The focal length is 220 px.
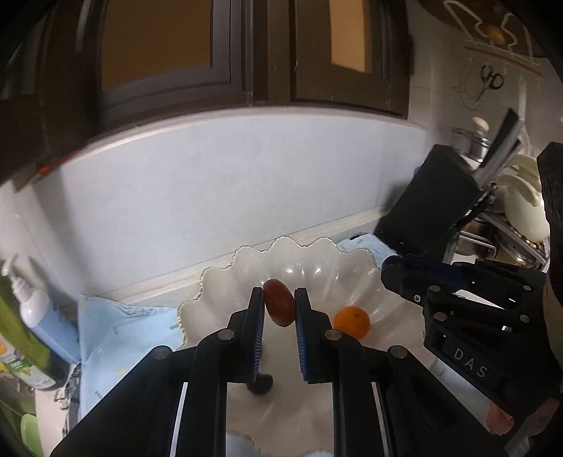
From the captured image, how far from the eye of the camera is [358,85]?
32.8 centimetres

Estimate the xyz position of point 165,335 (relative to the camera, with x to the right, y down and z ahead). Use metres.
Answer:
(-0.157, 0.133, 0.248)

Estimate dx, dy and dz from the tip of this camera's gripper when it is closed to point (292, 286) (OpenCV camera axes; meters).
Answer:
(0.021, 0.035, 0.183)

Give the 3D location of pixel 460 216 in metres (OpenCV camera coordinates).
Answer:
(0.279, -0.034, 0.245)

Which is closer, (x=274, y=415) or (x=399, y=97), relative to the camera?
(x=274, y=415)

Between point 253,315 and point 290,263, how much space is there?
22.9 cm

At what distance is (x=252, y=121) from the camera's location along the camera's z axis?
226 millimetres

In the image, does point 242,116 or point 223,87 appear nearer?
point 242,116

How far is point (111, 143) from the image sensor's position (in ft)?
0.527

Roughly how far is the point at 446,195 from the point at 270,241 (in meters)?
0.296

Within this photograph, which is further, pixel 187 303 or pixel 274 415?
pixel 187 303

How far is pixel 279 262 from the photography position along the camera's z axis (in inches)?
12.39

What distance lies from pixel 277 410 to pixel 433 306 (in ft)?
0.615

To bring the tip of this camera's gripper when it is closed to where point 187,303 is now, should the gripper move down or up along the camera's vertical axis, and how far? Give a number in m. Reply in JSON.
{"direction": "down", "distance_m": 0.038}

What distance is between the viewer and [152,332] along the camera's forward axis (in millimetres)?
246

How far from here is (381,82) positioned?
34.5 centimetres

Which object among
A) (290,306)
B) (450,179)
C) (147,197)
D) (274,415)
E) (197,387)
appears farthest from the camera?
(450,179)

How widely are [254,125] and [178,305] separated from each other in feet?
0.883

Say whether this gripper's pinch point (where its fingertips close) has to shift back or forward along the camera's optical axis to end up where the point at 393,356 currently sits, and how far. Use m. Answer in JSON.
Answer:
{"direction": "back", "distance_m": 0.073}

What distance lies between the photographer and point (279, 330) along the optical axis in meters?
0.265

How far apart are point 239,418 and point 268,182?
277 millimetres

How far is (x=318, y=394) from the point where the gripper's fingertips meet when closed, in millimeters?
158

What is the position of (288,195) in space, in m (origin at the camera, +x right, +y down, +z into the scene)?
(0.014, -0.063, 0.311)

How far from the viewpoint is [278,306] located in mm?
113

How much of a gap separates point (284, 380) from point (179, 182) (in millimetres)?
255

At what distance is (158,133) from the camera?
0.182 metres

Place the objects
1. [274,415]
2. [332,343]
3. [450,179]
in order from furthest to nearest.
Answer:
[450,179] > [274,415] > [332,343]
